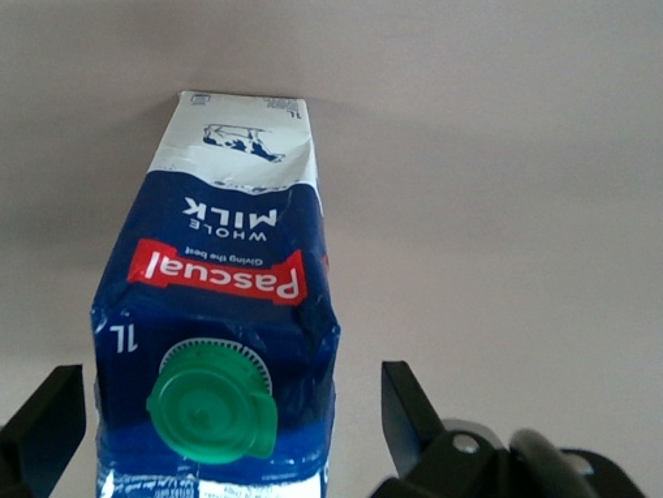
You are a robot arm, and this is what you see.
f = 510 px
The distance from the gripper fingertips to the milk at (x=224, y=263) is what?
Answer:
About 0.037 m.
